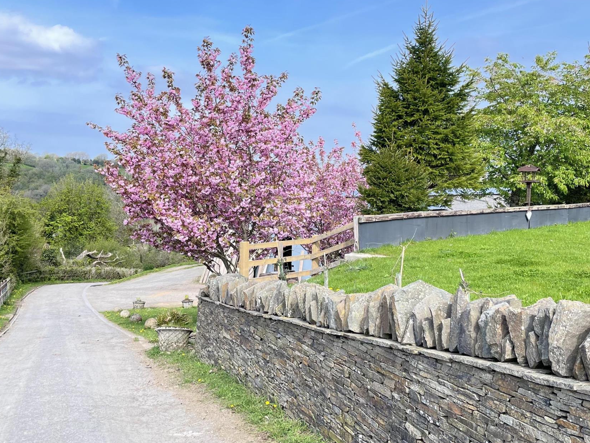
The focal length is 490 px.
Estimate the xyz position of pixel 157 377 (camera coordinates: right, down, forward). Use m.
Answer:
(-2.67, 3.03, 9.50)

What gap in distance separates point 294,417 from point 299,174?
321 inches

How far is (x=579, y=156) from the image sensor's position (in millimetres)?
23793

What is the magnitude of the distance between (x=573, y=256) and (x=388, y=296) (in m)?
6.87

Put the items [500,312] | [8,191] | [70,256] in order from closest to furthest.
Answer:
[500,312]
[8,191]
[70,256]

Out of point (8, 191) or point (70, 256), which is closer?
point (8, 191)

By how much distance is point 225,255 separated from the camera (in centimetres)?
1324

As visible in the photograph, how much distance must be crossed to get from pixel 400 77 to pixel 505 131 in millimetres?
9244

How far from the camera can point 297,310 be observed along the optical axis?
6.28 meters

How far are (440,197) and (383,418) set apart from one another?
1579 cm

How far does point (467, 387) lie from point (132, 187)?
33.4 ft

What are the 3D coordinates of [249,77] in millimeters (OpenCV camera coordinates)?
(-1214, -3807, 13037)

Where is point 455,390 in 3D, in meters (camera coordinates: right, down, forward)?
(1.22, 1.28, 3.72)

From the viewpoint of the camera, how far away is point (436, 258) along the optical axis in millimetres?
11004

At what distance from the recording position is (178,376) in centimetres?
945

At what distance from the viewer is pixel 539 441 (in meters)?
3.02

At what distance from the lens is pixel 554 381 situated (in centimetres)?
283

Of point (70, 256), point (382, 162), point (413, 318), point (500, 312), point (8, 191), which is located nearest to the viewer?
point (500, 312)

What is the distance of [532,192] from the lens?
25654 millimetres

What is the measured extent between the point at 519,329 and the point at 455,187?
17.4 m

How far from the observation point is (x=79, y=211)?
2254 inches

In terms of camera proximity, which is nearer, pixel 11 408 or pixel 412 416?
pixel 412 416

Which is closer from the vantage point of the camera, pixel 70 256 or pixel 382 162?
pixel 382 162
